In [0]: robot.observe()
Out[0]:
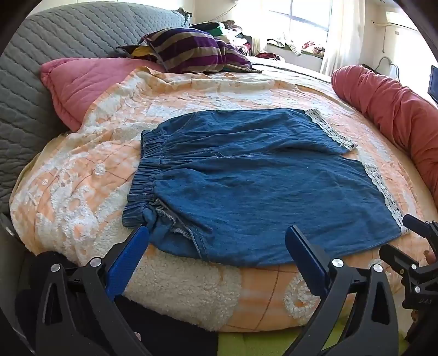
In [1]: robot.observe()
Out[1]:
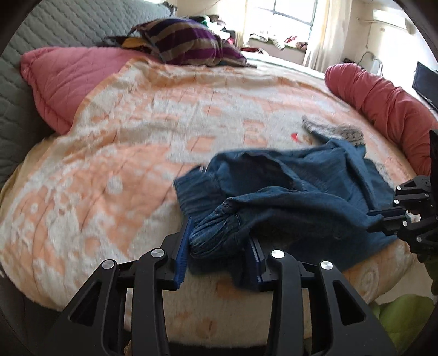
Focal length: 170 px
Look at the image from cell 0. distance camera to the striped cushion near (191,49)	54.9 centimetres
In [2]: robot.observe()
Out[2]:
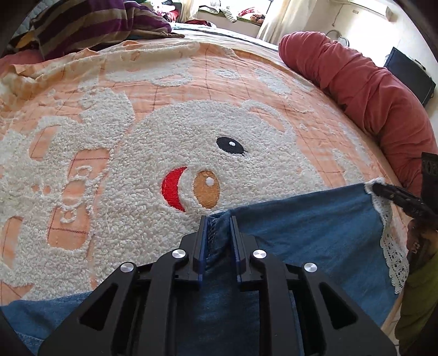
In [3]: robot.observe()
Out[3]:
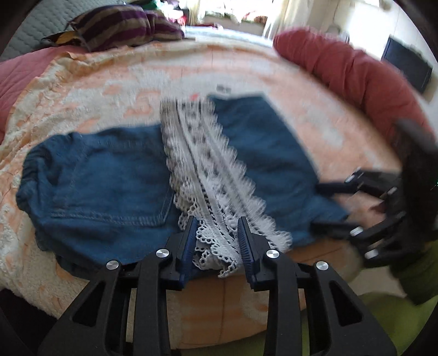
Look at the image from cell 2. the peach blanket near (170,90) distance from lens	22.1 centimetres
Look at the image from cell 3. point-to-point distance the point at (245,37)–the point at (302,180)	146.0 centimetres
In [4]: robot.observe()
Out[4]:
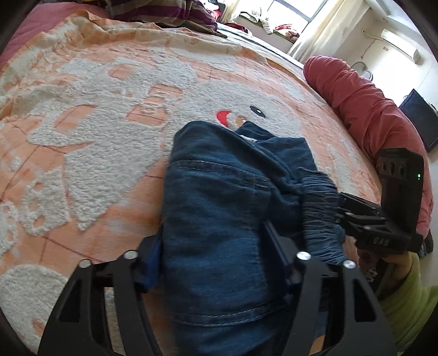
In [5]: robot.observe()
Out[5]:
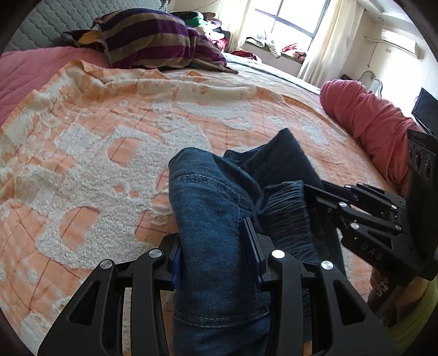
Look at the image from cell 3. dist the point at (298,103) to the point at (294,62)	53.3 centimetres
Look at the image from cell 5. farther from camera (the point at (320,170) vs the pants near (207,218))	the point at (320,170)
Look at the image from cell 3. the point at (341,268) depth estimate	13.3 centimetres
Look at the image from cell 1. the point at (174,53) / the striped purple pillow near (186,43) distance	6.7 centimetres
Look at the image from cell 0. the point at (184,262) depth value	16.1 centimetres
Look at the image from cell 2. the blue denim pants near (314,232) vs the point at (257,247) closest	the point at (257,247)
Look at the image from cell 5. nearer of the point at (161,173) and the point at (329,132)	the point at (161,173)
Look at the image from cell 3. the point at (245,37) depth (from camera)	100.3 centimetres
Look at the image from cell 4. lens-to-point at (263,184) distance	11.6 centimetres
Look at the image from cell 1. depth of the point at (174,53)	47.8 centimetres
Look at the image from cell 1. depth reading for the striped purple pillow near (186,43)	47.9 centimetres
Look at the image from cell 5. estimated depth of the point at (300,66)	206.2 centimetres
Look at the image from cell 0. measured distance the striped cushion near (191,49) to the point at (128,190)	65.9 centimetres
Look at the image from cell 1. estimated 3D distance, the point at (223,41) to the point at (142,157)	78.8 centimetres
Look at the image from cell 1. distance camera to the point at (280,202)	11.8 centimetres
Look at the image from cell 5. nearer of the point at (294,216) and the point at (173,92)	the point at (294,216)
